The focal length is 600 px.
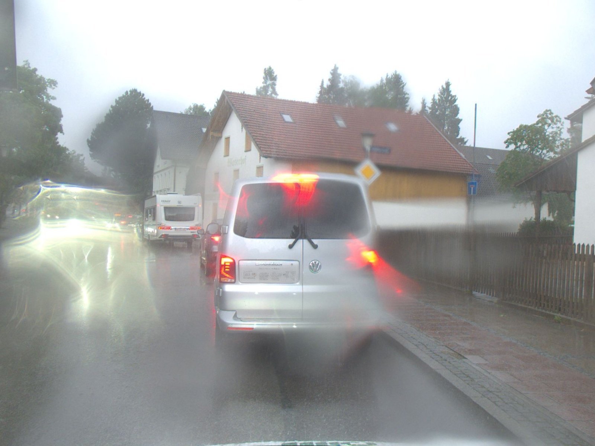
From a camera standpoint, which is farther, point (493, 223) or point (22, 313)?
point (493, 223)

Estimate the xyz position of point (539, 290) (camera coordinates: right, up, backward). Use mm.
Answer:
(3794, -1010, -9412)

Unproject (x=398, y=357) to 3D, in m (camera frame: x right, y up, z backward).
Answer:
(1.05, -1.33, -6.26)

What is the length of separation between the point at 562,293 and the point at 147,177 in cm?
7521

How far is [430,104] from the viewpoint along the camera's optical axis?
17.7 m

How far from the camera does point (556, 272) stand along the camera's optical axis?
8.99 metres

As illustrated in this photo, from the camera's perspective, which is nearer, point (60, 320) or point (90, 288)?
point (60, 320)

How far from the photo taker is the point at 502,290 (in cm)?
1056

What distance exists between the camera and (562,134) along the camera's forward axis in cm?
2990

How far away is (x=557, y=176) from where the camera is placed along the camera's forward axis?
24602mm

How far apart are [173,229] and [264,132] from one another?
9.87 meters

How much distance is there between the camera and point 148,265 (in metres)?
29.1

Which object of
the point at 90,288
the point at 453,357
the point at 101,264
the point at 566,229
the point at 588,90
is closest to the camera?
the point at 453,357

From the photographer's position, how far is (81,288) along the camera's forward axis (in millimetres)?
13044

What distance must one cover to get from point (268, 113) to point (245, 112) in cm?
170

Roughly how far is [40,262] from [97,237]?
61.3 feet

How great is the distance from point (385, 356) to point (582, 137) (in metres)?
25.3

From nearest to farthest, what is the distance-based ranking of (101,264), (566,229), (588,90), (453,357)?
(453,357) < (588,90) < (566,229) < (101,264)

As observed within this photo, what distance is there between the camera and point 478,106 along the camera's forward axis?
2759 centimetres

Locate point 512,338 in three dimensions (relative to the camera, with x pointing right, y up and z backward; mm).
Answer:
(2574, -1321, -7190)

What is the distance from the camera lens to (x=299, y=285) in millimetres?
6316

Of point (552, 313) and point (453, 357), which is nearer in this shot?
point (453, 357)

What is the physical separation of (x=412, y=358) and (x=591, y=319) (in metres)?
3.32
